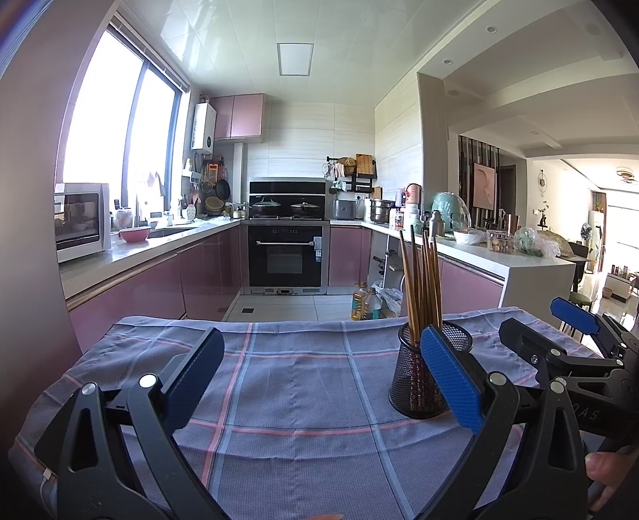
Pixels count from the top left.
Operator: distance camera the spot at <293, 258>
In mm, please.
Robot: 2537mm
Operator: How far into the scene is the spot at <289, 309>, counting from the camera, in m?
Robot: 2.28m
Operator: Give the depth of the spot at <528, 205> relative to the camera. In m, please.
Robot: 3.29m
